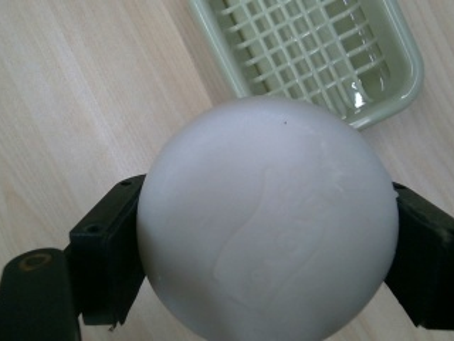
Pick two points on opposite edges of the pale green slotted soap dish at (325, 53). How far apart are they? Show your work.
Physical span ≈ 9.3 cm
Edge pixels: (220, 64), (422, 64)
Span in pixels = 422 - 220 = 202 px
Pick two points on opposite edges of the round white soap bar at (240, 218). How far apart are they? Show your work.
Physical span ≈ 6.2 cm
Edge pixels: (138, 218), (396, 218)
Span in pixels = 396 - 138 = 258 px
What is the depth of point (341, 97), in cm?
16.9
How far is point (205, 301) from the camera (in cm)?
7.0
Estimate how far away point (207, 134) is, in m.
0.069
